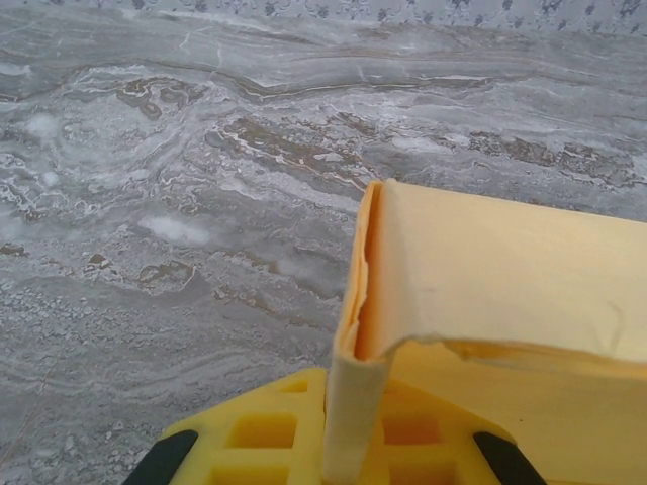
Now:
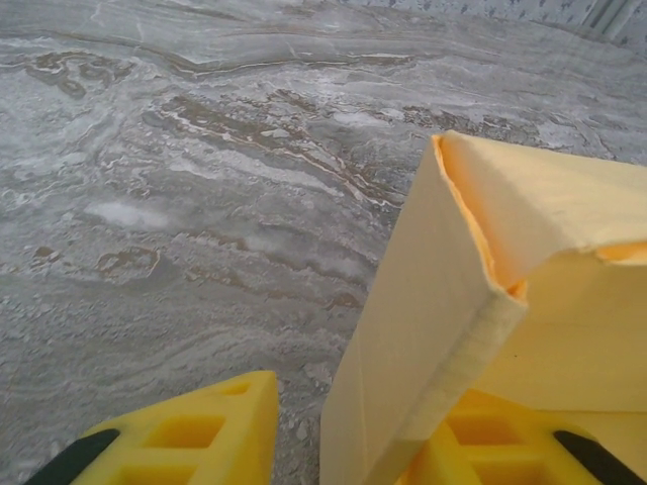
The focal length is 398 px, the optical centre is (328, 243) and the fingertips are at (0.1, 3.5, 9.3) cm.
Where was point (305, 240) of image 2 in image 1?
[338, 269]
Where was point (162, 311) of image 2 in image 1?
[186, 326]
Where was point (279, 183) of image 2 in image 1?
[322, 207]
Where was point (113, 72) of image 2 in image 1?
[188, 95]
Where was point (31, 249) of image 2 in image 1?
[88, 255]
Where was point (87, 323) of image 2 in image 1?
[119, 329]
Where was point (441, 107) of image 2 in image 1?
[514, 133]
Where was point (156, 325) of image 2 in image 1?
[178, 339]
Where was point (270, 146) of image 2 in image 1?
[321, 169]
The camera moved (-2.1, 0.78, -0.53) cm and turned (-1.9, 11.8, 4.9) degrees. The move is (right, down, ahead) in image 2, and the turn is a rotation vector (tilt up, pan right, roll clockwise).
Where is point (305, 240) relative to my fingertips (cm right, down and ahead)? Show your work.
Match in image 1: (338, 269)
Lens distortion: small
Corrected for the turn = (338, 269) rotated by (1.9, -11.8, -4.9) degrees = (257, 259)
Disparity in x = 257 - 305 = -48 px
Pixels from centre = 257 - 328 = -71 px
Depth = (focal length * move right - pixels from centre * move ahead) / disparity = (398 * (-2.1) - (-71) * (-0.53)) / (-48) = (-835.8 - 37.63) / (-48) = -873.43 / (-48) = 18.2 cm
Right of the camera = (x - centre x) * depth / focal length = (305 - 328) * 18.2 / 398 = -1.1 cm
Down from the camera = (y - centre y) * depth / focal length = (240 - 243) * 18.2 / 398 = -0.1 cm
From the fingertips = (right, down, depth) - fingertips = (-1.1, -0.1, 18.2) - (0.1, 3.5, 9.3) = (-1.2, -3.6, 8.9) cm
Between the fingers? no
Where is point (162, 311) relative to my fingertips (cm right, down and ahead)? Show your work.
Match in image 1: (186, 326)
Lens distortion: small
Corrected for the turn = (186, 326) rotated by (1.9, -11.8, -4.9) degrees = (95, 337)
Disparity in x = 95 - 162 = -67 px
Pixels from centre = 95 - 328 = -233 px
Depth = (focal length * move right - pixels from centre * move ahead) / disparity = (398 * (-2.1) - (-233) * (-0.53)) / (-67) = (-835.8 - 123.49) / (-67) = -959.29 / (-67) = 14.3 cm
Right of the camera = (x - centre x) * depth / focal length = (162 - 328) * 14.3 / 398 = -6.0 cm
Down from the camera = (y - centre y) * depth / focal length = (311 - 243) * 14.3 / 398 = 2.4 cm
From the fingertips = (right, down, depth) - fingertips = (-6.0, 2.4, 14.3) - (0.1, 3.5, 9.3) = (-6.1, -1.1, 5.0) cm
Between the fingers? no
